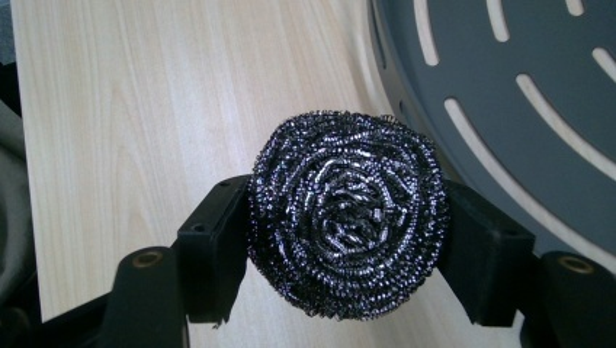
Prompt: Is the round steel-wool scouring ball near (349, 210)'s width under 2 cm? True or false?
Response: False.

